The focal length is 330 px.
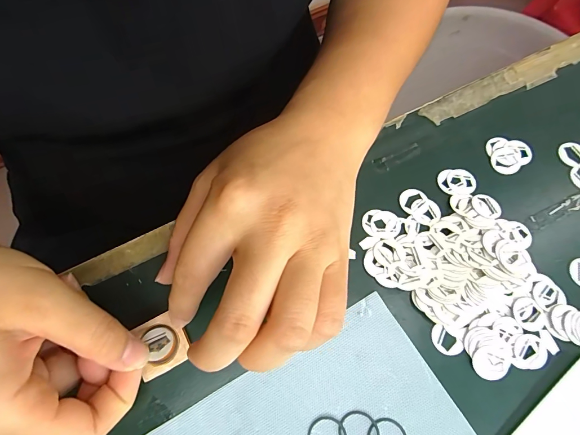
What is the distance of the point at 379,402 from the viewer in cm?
18.0

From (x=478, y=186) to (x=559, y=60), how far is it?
13.0 centimetres

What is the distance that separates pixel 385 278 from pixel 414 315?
26 mm

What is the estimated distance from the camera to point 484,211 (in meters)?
0.215

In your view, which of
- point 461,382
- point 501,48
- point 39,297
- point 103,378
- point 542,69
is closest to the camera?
point 39,297

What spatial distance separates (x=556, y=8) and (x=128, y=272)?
948 millimetres

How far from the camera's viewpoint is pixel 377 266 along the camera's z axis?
20.2cm

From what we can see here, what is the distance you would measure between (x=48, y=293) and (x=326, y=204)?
0.417 feet

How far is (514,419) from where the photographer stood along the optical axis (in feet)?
0.590

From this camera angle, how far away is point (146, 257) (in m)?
0.199

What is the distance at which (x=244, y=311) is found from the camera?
12.0cm

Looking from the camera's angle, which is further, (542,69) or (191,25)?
(542,69)

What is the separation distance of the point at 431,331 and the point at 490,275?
0.048 m

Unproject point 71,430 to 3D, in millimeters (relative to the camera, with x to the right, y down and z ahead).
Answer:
(-93, 91, 132)

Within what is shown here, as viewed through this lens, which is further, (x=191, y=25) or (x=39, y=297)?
(x=191, y=25)

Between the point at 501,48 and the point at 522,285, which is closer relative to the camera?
the point at 522,285

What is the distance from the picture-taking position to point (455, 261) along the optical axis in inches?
7.91

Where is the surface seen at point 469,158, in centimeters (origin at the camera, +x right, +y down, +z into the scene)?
(12.0, -4.0, 23.0)

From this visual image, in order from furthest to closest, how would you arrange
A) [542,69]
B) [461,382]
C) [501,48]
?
[501,48] → [542,69] → [461,382]

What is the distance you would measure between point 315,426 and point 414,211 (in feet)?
0.453

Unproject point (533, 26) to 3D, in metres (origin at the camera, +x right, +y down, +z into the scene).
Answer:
(0.464, -0.366, 0.667)

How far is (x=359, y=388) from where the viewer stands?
0.182m

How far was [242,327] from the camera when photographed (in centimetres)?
12.0
